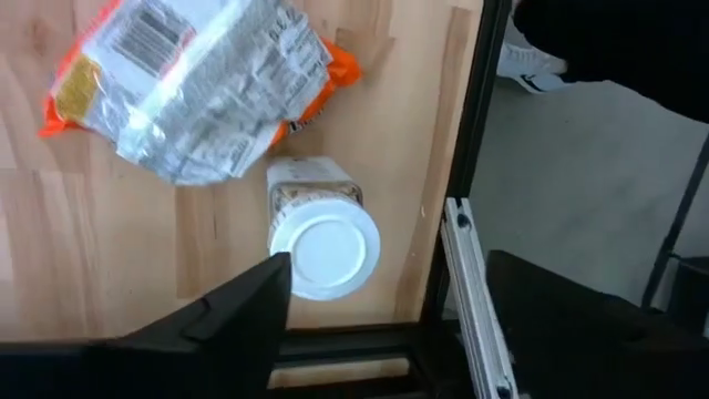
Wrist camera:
the white lid @ (322, 254) camera range	138 mm
pixel (186, 146) z distance from camera	172 mm
pixel (392, 227) range from camera	267 mm
nearer of pixel (79, 326) and pixel (281, 177)	pixel (281, 177)
closest between pixel (243, 369) and pixel (113, 162)	pixel (243, 369)
